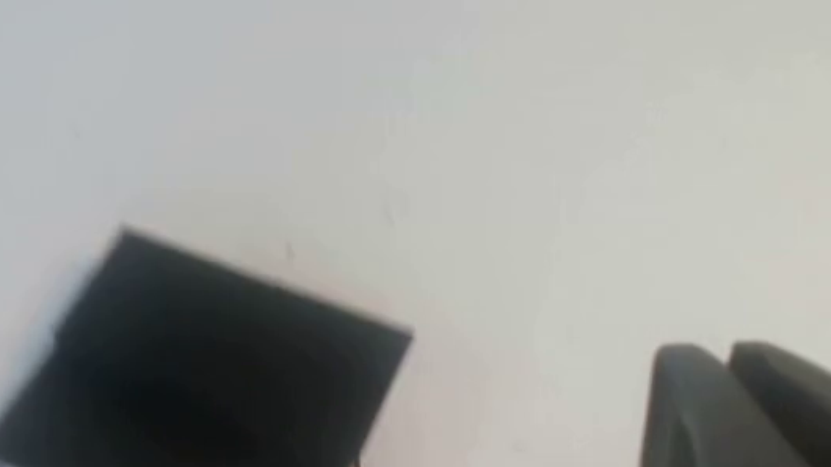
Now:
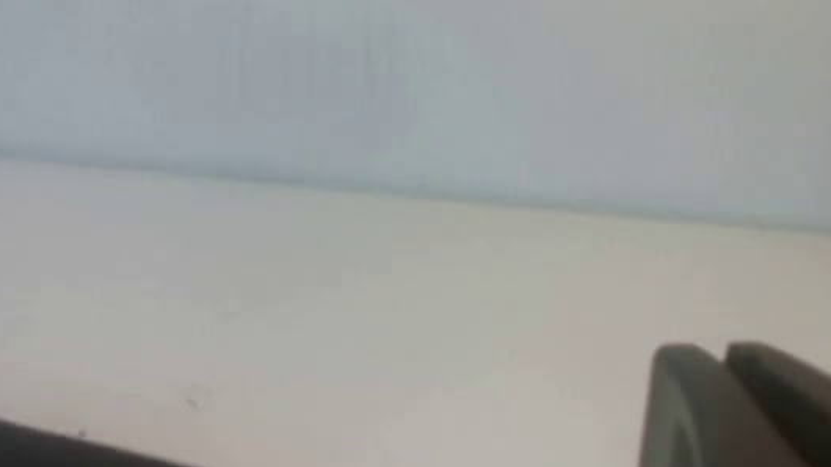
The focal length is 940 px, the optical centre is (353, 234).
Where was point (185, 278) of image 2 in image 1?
[369, 72]
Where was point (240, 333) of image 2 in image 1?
[428, 142]
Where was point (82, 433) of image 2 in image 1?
[289, 254]
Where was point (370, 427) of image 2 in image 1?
[561, 255]
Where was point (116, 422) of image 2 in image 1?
[318, 249]
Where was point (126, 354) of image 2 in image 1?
[320, 171]
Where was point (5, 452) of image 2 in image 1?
[229, 309]
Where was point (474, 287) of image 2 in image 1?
[676, 73]
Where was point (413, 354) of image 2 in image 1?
[606, 166]
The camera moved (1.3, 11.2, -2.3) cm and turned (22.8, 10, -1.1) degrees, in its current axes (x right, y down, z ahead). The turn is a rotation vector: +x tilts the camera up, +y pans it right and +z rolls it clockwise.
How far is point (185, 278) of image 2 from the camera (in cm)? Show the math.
In image 1: (369, 72)
Lens distortion: small
Without the rotation = (369, 72) rotated by (-22.8, -10, 1.1) degrees = (200, 451)
Parallax in y = 451 - 278 = 173 px
Pixels from centre = 451 - 234 = 217 px
Depth = (focal length × move down - pixels from centre × move ahead) / parallax = (940 × 11.2 - 217 × (-2.3)) / 173 = (10528 - (-499.1)) / 173 = 11027.1 / 173 = 63.7 cm
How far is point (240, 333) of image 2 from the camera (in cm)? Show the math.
In image 1: (428, 142)
Lens distortion: small
Without the rotation = (428, 142) rotated by (-22.8, -10, 1.1) degrees = (259, 526)
Parallax in y = 526 - 333 = 193 px
Pixels from centre = 526 - 234 = 292 px
Depth = (focal length × move down - pixels from centre × move ahead) / parallax = (940 × 11.2 - 292 × (-2.3)) / 193 = (10528 - (-671.6)) / 193 = 11199.6 / 193 = 58.0 cm
